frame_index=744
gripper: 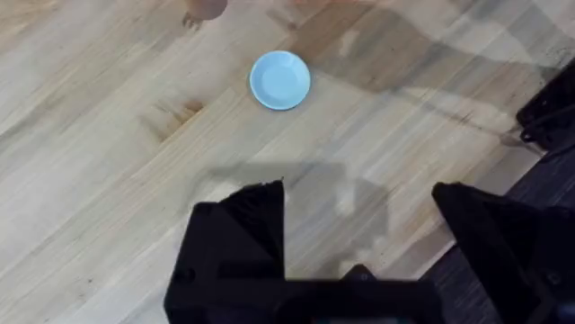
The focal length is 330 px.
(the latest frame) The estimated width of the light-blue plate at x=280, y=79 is 0.08 m.
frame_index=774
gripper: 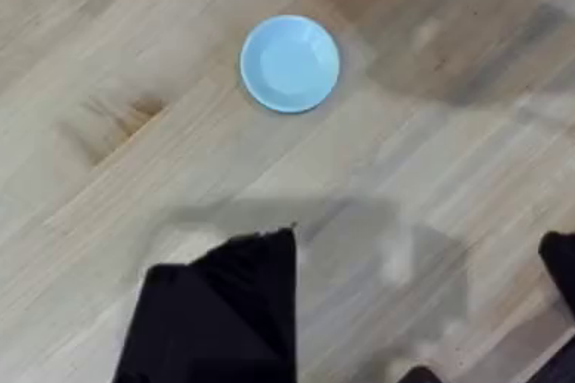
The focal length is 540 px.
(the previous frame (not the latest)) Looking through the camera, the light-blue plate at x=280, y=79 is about 0.44 m away.
